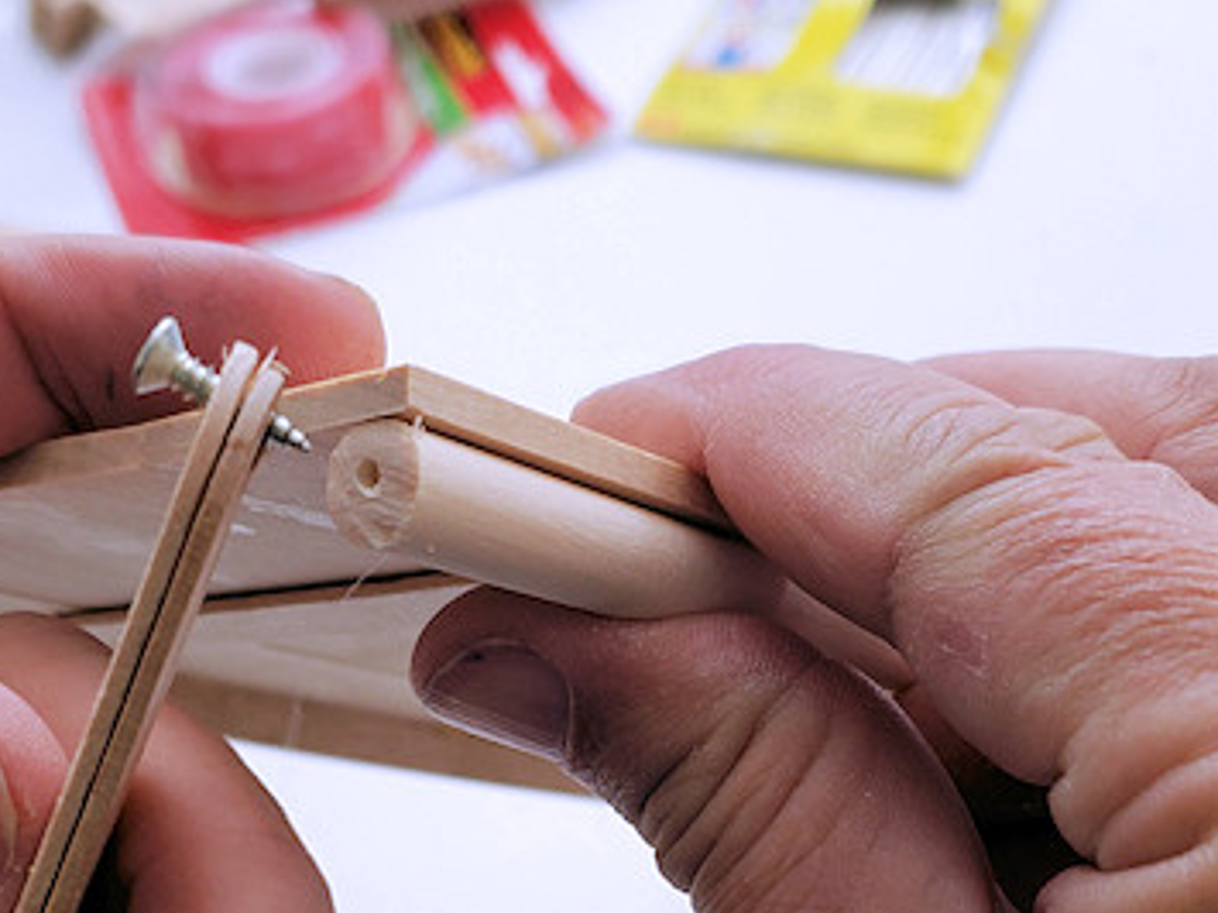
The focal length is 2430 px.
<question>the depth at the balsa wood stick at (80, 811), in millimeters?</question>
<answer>222 mm</answer>
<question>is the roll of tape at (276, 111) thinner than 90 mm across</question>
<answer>yes</answer>
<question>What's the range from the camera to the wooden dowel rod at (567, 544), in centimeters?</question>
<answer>22.9 cm</answer>
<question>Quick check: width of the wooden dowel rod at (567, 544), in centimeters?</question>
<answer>1.1 cm</answer>
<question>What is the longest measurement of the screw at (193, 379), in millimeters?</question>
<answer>17 mm</answer>
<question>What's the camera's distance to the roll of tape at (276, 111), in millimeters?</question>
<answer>448 mm</answer>
